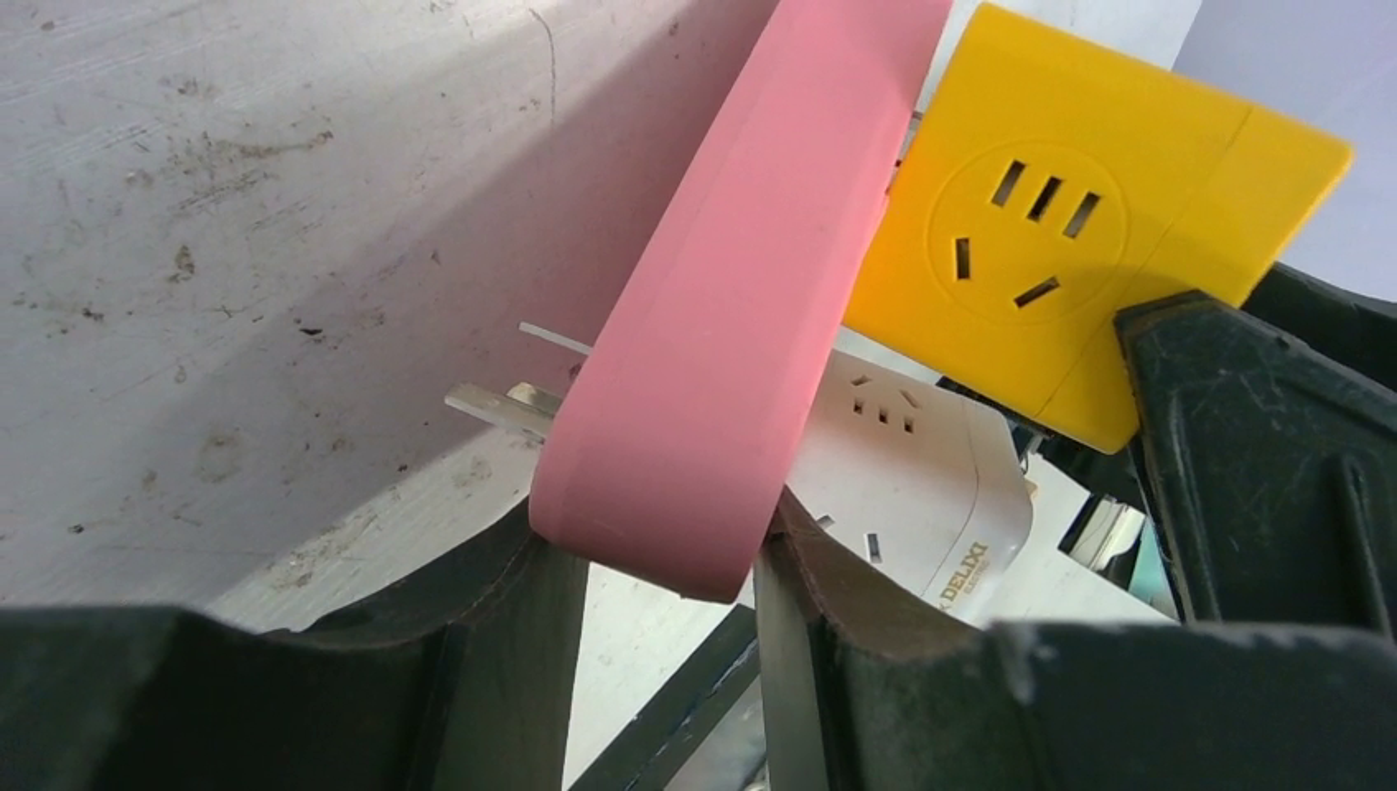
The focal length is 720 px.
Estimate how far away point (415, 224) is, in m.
0.118
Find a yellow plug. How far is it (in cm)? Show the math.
Location: (1107, 188)
Endpoints: (1011, 407), (1167, 73)
Span in the image = sqrt((1167 - 1011)^2 + (407 - 73)^2) = 369 px
True span ≈ 5.8 cm
Depth = focal length * true span / span in the image = 720 * 5.8 / 369 = 11.3 cm
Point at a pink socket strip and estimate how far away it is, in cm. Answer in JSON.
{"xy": [666, 460], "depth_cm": 9.7}
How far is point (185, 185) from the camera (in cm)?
9.0
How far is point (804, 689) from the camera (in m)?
0.067
